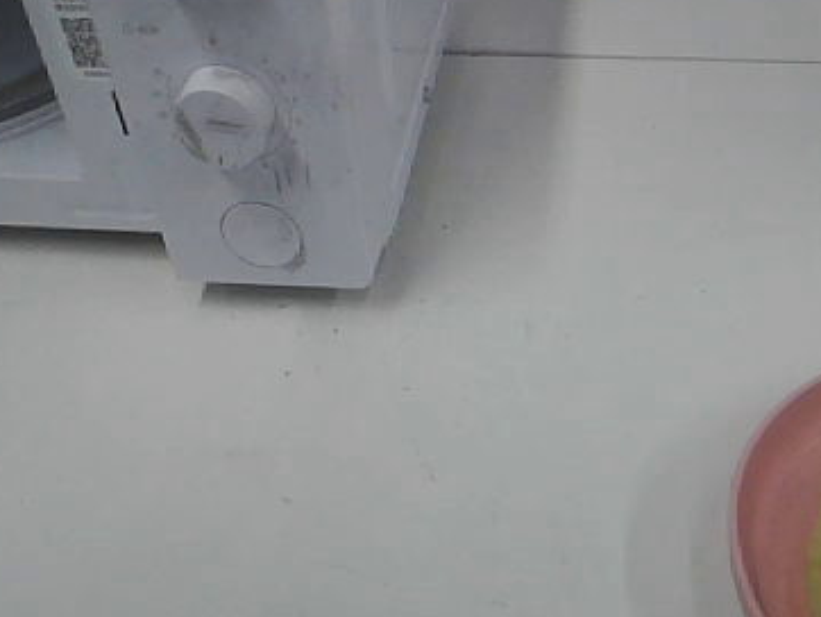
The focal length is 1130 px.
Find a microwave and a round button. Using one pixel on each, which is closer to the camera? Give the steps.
Microwave: pixel (232, 112), depth ≈ 44.1 cm
Round button: pixel (261, 237), depth ≈ 50.6 cm
Compare the depths: 44.1 < 50.6
Answer: microwave
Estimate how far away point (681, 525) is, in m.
0.452
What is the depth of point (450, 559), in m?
0.441
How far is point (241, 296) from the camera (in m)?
0.549
